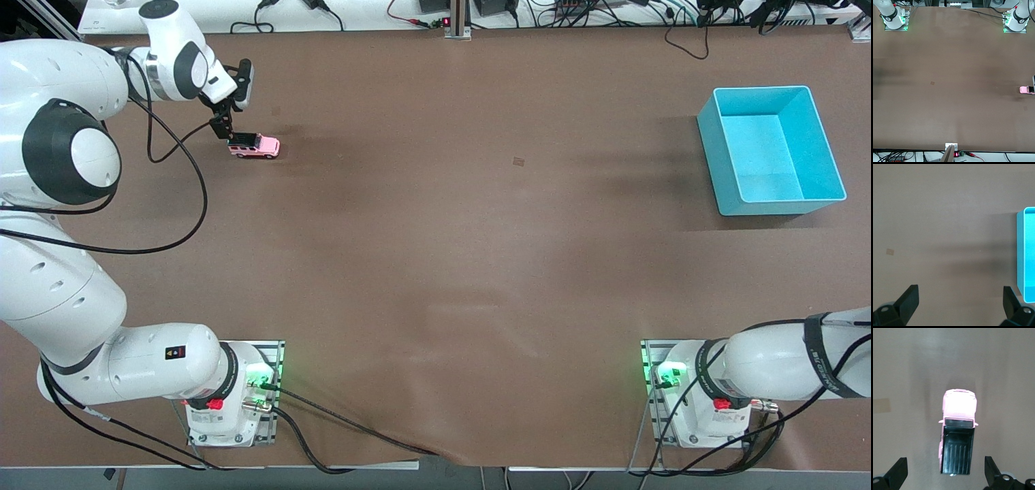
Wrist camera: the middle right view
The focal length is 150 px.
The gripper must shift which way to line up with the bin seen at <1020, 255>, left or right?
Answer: I'm going with right.
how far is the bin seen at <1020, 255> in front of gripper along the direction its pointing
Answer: 34.3 centimetres forward.
